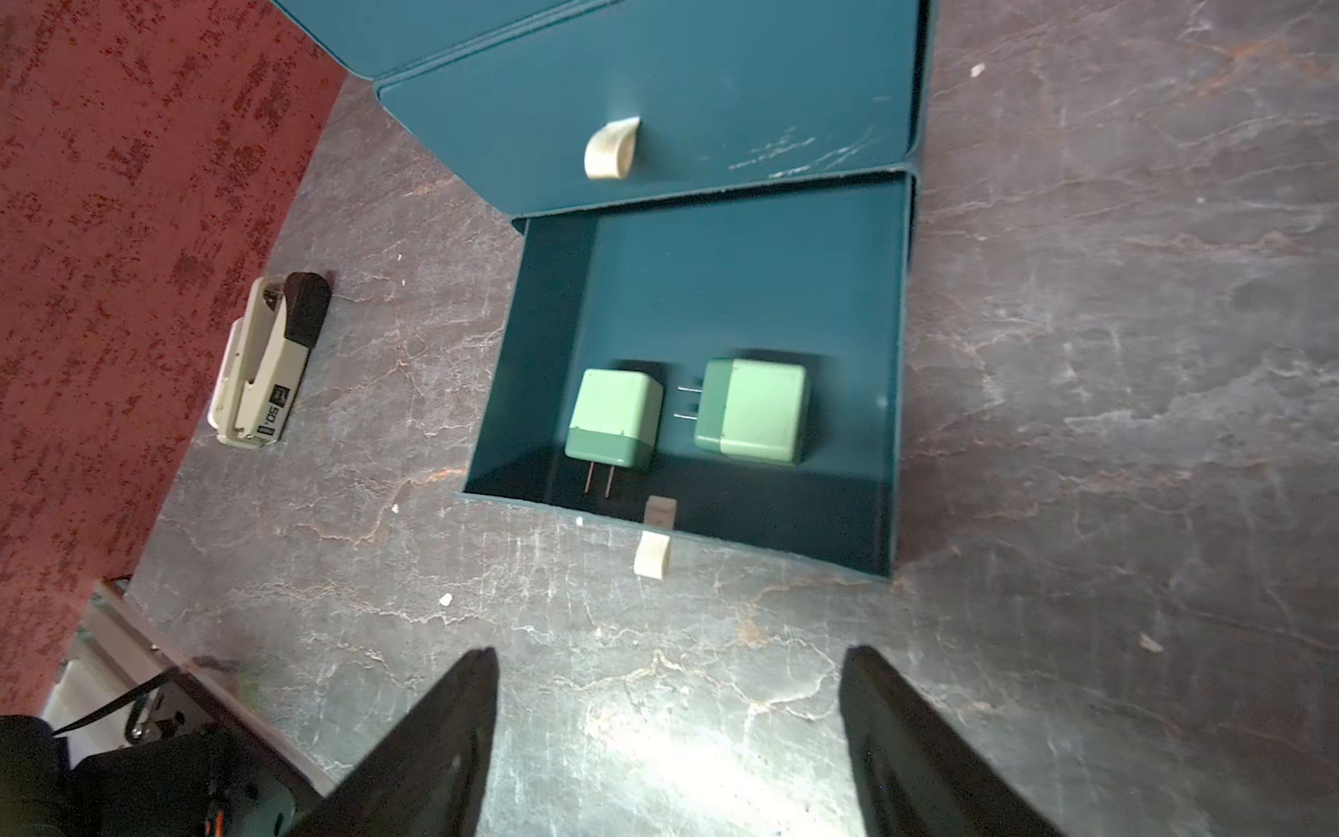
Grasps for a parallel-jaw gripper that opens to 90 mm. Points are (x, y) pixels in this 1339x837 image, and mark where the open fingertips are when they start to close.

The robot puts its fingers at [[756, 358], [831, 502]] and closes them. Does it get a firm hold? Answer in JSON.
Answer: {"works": false, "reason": "blocked"}

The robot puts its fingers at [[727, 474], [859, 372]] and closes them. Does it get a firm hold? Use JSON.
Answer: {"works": false, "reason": "blocked"}

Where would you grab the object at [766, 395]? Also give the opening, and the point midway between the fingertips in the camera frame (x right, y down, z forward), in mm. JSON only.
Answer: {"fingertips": [[695, 412], [833, 432]], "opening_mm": 68, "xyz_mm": [48, 5, 227]}

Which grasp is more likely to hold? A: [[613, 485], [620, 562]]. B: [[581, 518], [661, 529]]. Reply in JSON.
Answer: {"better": "A", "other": "too_narrow"}

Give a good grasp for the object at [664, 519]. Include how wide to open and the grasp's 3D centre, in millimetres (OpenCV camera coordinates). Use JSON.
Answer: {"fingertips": [[607, 555], [635, 490]], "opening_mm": 31, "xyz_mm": [-19, 50, 222]}

